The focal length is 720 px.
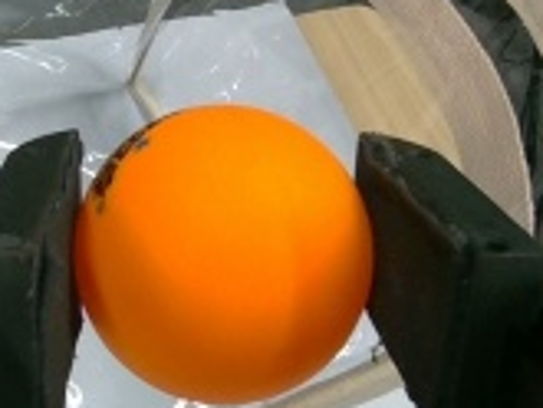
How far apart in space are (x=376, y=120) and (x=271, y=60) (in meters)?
0.083

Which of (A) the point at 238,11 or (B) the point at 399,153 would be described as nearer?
(B) the point at 399,153

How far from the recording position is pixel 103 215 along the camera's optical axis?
87 mm

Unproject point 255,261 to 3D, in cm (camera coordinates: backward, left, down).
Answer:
(-8.2, 0.2, 0.6)

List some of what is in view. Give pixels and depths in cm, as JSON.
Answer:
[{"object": "glossy orange ball", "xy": [222, 251], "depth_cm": 8.1}]

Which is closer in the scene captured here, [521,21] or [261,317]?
[261,317]

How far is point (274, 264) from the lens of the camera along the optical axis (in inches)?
3.23

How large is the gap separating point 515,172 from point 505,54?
41 millimetres

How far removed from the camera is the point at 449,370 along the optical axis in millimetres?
79

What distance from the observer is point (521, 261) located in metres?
0.074

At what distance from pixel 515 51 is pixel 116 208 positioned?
19.6 centimetres

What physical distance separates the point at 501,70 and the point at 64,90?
0.228 meters

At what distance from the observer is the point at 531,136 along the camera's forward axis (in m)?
0.252

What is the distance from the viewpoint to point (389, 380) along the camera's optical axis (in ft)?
0.492

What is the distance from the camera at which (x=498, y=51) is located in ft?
0.836

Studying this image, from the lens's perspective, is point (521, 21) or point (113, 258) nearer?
point (113, 258)

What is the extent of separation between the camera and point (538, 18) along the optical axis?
9.15 inches

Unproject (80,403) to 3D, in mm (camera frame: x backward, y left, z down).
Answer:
(-322, 87, 90)
